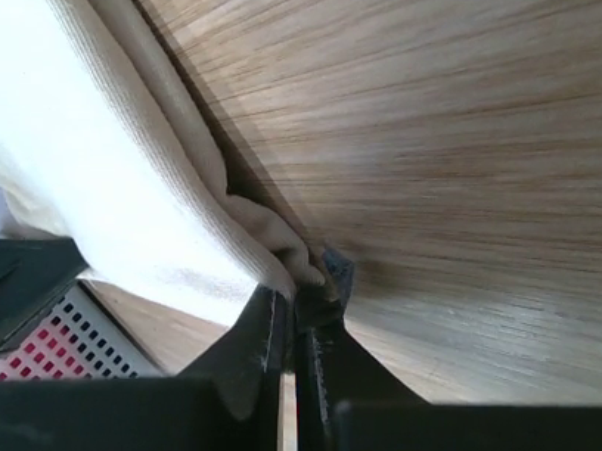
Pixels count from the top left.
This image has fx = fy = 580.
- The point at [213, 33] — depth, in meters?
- 0.101 meters
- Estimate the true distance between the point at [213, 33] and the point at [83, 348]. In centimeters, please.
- 41.8 centimeters
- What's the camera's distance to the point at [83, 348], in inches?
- 18.3 inches
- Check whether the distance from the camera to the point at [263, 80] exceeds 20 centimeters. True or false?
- false
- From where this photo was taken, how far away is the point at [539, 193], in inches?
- 3.0 inches
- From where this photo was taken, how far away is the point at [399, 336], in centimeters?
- 13.6 centimeters
